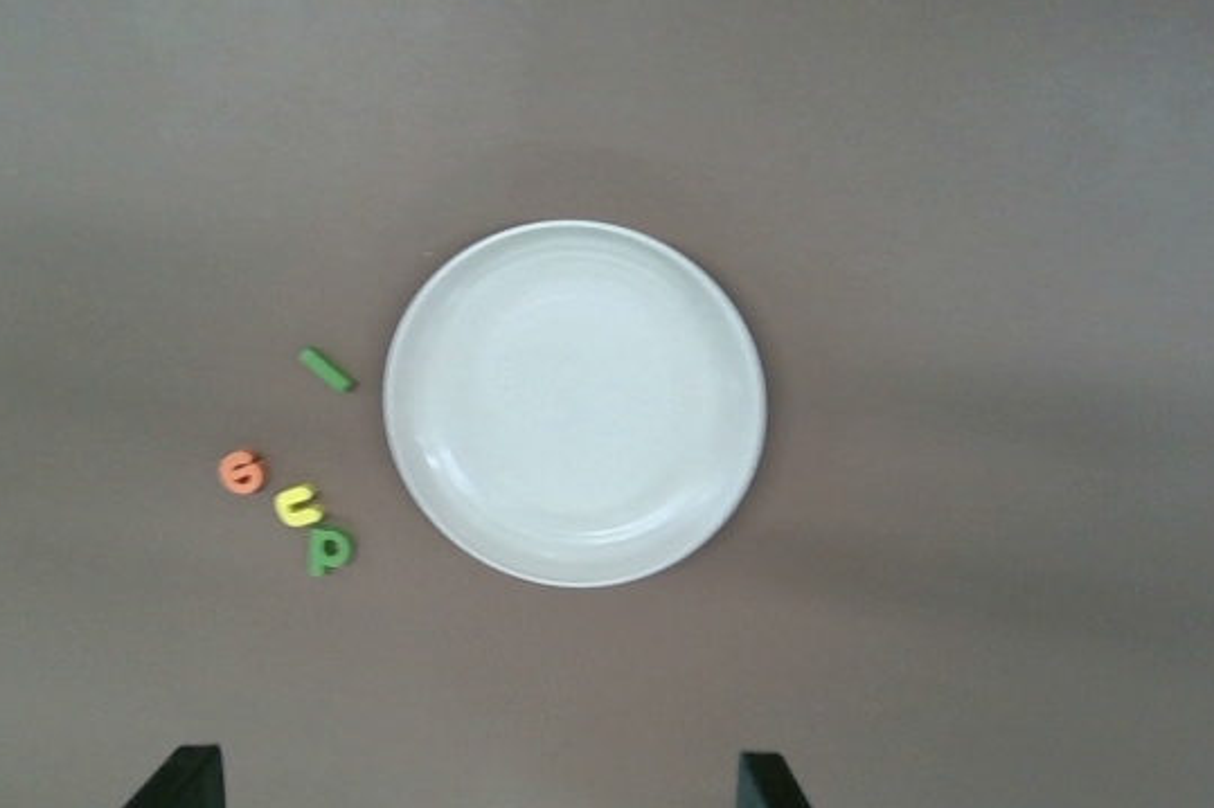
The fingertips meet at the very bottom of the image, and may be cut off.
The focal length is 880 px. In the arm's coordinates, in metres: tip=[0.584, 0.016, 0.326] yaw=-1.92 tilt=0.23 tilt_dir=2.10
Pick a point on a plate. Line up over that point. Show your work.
Plate: pixel (577, 383)
Where the gripper would land: (609, 392)
Gap right in the picture ≈ -0.017 m
Gap up in the picture ≈ 0.005 m
Picture right, in the arm's axes = (cos(yaw), sin(yaw)) = (cos(-1.92), sin(-1.92)) = (-0.342, -0.940)
Picture up, in the arm's axes = (-sin(yaw), cos(yaw)) = (0.940, -0.342)
Move = gap right * picture right + gap up * picture up = -0.017 * (-0.342, -0.940) + 0.005 * (0.940, -0.342) = (0.011, 0.014) m
Target = tip + move = (0.584, 0.016) + (0.011, 0.014) = (0.595, 0.030) m
Length of the move = sqrt(0.011^2 + 0.014^2) = 0.018 m
Lined up before moving (within 0.02 m)? 0.018 < 0.02, so yes
